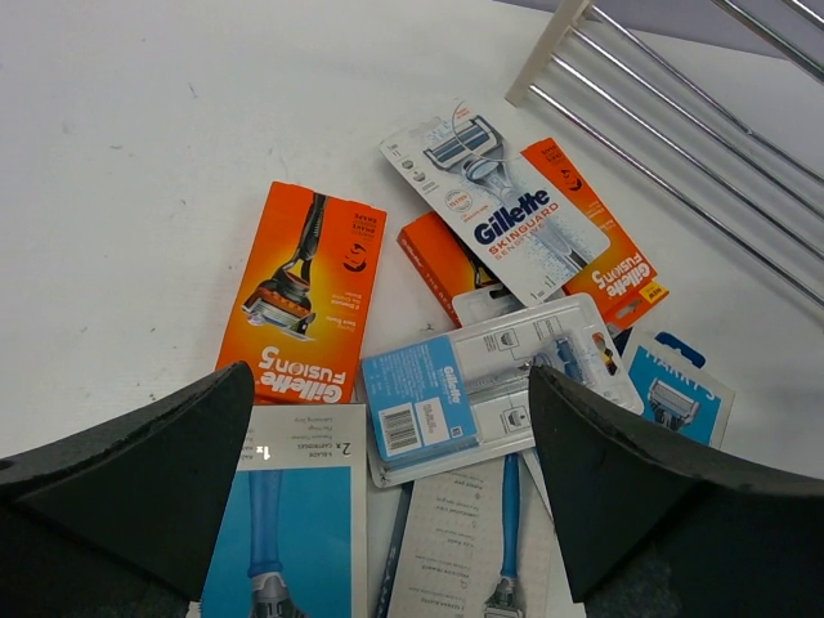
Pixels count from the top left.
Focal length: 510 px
1. From the camera's point of view, which way should the gripper move to reach the white Gillette Skinguard card at (516, 222), right or left?
Right
2. Working up from the photo's lower edge, would the white Gillette Skinguard card at (516, 222) be met sooner than the Gillette pack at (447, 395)?
No
